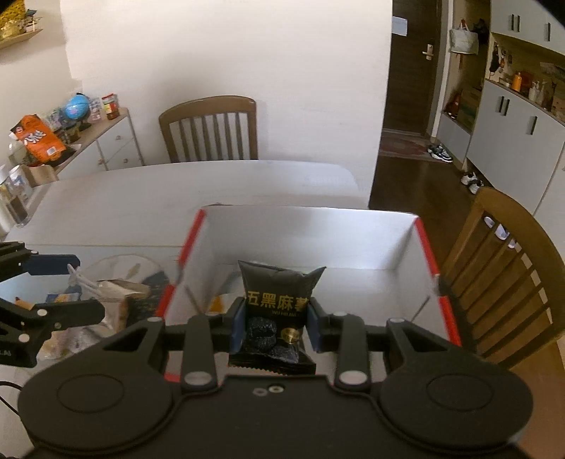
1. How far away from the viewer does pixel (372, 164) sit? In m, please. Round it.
around 1.22 metres
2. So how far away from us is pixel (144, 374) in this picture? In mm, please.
around 54 millimetres
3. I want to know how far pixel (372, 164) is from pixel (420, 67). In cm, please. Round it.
around 168 centimetres
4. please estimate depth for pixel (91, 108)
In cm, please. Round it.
around 101 centimetres
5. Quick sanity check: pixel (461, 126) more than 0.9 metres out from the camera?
yes
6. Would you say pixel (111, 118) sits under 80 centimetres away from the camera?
no
